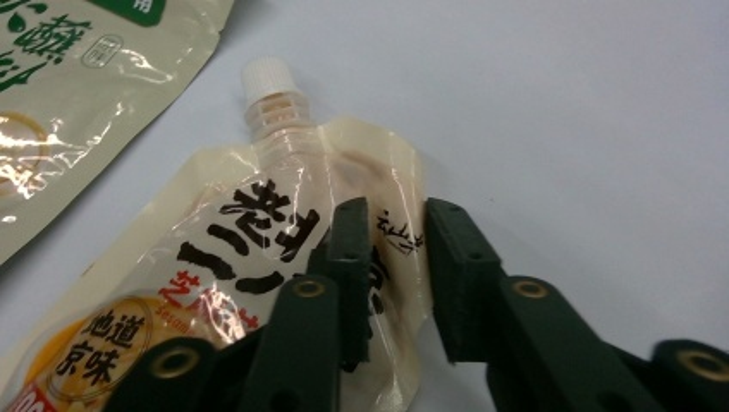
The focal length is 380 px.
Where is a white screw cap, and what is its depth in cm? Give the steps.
Pixel: (267, 76)
Endpoints: (244, 87), (289, 73)
Span in pixels = √((289 − 244)² + (87 − 73)²) = 47 px
Physical span ≈ 1.7 cm
Depth = focal length × physical span ÷ span in pixels = 380 × 1.7 ÷ 47 = 13.7 cm
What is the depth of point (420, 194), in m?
0.092
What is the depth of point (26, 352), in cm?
9.8
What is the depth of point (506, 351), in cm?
6.2
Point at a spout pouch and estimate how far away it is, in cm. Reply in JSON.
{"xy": [220, 239], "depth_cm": 8.8}
